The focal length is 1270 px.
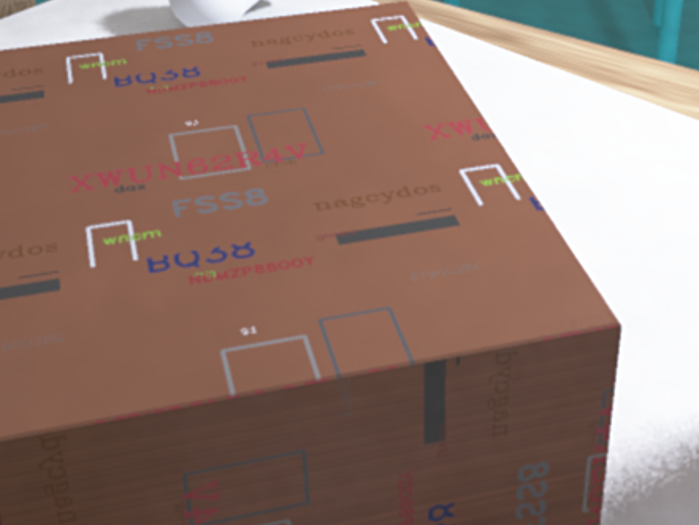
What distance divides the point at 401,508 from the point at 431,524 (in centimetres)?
1.4

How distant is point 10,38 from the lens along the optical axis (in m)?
0.745

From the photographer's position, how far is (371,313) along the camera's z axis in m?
0.374

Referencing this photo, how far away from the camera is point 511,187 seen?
427 mm

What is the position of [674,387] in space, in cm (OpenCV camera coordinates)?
(12.4, 4.8, 48.0)

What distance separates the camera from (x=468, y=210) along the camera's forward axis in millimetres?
417

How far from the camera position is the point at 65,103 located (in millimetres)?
485

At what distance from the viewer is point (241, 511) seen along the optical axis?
37.3cm

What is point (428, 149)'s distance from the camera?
44.9 centimetres

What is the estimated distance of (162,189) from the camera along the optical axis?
1.422 ft

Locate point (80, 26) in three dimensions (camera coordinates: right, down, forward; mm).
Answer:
(-159, -139, 756)

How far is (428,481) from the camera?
0.384 metres

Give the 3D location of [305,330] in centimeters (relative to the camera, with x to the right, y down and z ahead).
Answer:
(-1.3, 2.0, 36.9)
